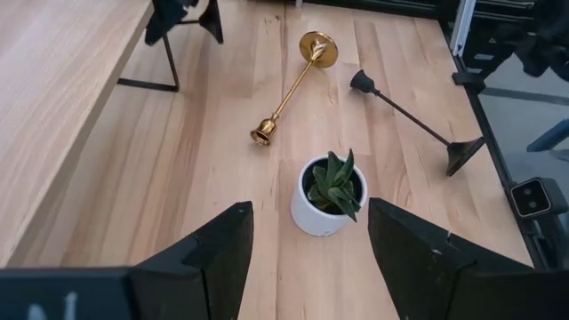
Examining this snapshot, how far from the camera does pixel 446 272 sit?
0.205 ft

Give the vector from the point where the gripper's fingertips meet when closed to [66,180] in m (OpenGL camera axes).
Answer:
(-0.172, 0.006, -0.099)

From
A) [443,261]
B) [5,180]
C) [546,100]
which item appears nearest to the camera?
[443,261]

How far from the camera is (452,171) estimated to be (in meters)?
0.410

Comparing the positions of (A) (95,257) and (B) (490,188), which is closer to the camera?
(A) (95,257)

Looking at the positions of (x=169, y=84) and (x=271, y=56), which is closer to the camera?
(x=169, y=84)

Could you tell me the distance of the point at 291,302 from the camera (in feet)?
1.027

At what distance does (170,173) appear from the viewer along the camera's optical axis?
366mm

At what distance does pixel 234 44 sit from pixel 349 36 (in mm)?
222

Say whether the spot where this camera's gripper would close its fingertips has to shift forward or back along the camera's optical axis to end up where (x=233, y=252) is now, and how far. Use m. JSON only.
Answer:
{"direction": "back", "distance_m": 0.033}

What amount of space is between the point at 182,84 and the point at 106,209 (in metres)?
0.210

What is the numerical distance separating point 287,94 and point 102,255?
309 millimetres

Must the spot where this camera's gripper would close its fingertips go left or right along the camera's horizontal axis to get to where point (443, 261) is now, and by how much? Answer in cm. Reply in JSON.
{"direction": "right", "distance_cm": 2.5}

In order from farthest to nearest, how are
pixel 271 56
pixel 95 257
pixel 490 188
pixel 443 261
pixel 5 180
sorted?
pixel 271 56 > pixel 490 188 > pixel 95 257 > pixel 5 180 > pixel 443 261

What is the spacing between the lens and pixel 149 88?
426 mm

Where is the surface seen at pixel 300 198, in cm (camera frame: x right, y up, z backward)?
(1.5, -3.8, -30.4)

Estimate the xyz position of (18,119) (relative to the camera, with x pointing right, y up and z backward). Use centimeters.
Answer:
(-20.4, 3.3, -21.6)

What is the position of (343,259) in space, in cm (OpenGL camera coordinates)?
(6.8, -11.6, -34.4)

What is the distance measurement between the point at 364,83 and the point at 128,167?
363 mm

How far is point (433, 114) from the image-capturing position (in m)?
0.481

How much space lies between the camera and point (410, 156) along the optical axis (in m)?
0.432

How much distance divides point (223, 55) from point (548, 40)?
2.384 ft

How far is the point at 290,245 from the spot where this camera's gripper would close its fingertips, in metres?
0.247

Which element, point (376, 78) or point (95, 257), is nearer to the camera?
point (95, 257)

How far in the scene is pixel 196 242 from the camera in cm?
6.9

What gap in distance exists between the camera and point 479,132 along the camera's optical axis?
0.475 meters

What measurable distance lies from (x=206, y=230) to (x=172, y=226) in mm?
287
